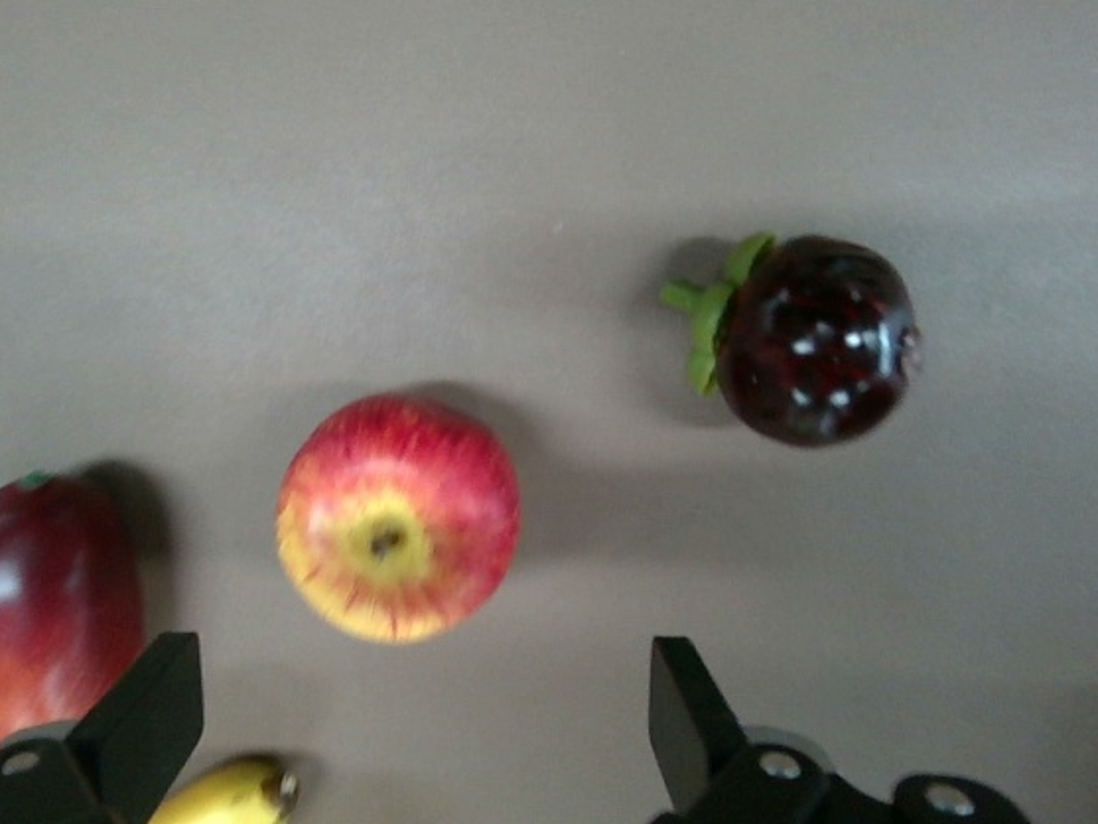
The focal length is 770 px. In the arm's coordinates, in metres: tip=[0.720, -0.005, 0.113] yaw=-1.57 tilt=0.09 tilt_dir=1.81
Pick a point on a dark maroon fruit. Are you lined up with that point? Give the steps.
Dark maroon fruit: at (815, 342)
Where the gripper would land: (454, 587)
Error right in the image ~ 0.100 m
Error up in the image ~ 0.068 m
Image right, in the arm's axes = (cos(yaw), sin(yaw)) = (cos(-1.57), sin(-1.57)) = (0.001, -1.000)
Image up, in the arm's axes = (-sin(yaw), cos(yaw)) = (1.000, 0.001)
Move = error right * image right + error up * image up = 0.100 * (0.001, -1.000) + 0.068 * (1.000, 0.001) = (0.068, -0.100) m
Goal = tip + move = (0.720, -0.005) + (0.068, -0.100) = (0.788, -0.105) m
Length of the move = sqrt(0.068**2 + (-0.100)**2) = 0.121 m
Lined up (within 0.02 m)? 0.121 >= 0.02, so no
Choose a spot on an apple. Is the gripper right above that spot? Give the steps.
Apple: at (399, 515)
Where the gripper would land: (454, 587)
Error right in the image ~ -0.015 m
Error up in the image ~ 0.020 m
Image right, in the arm's axes = (cos(yaw), sin(yaw)) = (cos(-1.57), sin(-1.57)) = (0.001, -1.000)
Image up, in the arm's axes = (-sin(yaw), cos(yaw)) = (1.000, 0.001)
Move = error right * image right + error up * image up = -0.015 * (0.001, -1.000) + 0.020 * (1.000, 0.001) = (0.020, 0.015) m
Goal = tip + move = (0.720, -0.005) + (0.020, 0.015) = (0.740, 0.010) m
Length of the move = sqrt(0.020**2 + 0.015**2) = 0.025 m
Lined up (within 0.02 m)? 0.025 >= 0.02, so no
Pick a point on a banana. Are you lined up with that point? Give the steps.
Banana: at (221, 807)
Where the gripper would land: (454, 587)
Error right in the image ~ -0.091 m
Error up in the image ~ -0.100 m
Image right, in the arm's axes = (cos(yaw), sin(yaw)) = (cos(-1.57), sin(-1.57)) = (0.001, -1.000)
Image up, in the arm's axes = (-sin(yaw), cos(yaw)) = (1.000, 0.001)
Move = error right * image right + error up * image up = -0.091 * (0.001, -1.000) + (-0.100) * (1.000, 0.001) = (-0.100, 0.091) m
Goal = tip + move = (0.720, -0.005) + (-0.100, 0.091) = (0.620, 0.086) m
Length of the move = sqrt((-0.100)**2 + 0.091**2) = 0.135 m
Lined up (within 0.02 m)? 0.135 >= 0.02, so no
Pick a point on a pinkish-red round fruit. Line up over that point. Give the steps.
Pinkish-red round fruit: at (34, 608)
Where the gripper would land: (454, 587)
Error right in the image ~ -0.135 m
Error up in the image ~ -0.014 m
Image right, in the arm's axes = (cos(yaw), sin(yaw)) = (cos(-1.57), sin(-1.57)) = (0.001, -1.000)
Image up, in the arm's axes = (-sin(yaw), cos(yaw)) = (1.000, 0.001)
Move = error right * image right + error up * image up = -0.135 * (0.001, -1.000) + (-0.014) * (1.000, 0.001) = (-0.014, 0.135) m
Goal = tip + move = (0.720, -0.005) + (-0.014, 0.135) = (0.706, 0.130) m
Length of the move = sqrt((-0.014)**2 + 0.135**2) = 0.136 m
Lined up before the move (within 0.02 m)? 0.136 >= 0.02, so no
